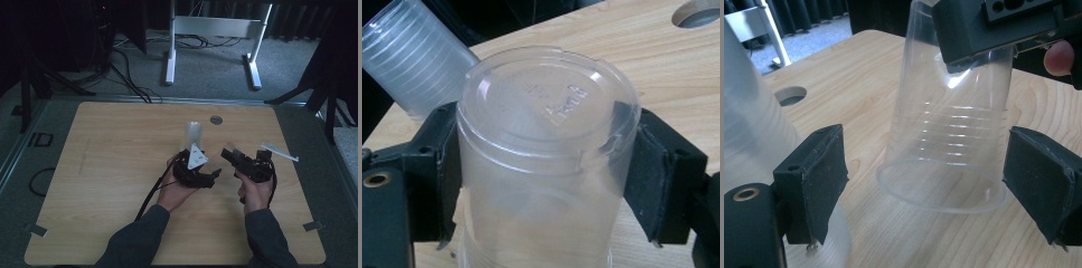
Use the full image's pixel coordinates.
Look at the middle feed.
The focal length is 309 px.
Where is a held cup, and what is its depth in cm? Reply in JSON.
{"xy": [409, 58], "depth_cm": 16.2}
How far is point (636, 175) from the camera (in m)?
0.09
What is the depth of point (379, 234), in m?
0.05
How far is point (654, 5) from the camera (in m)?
0.35
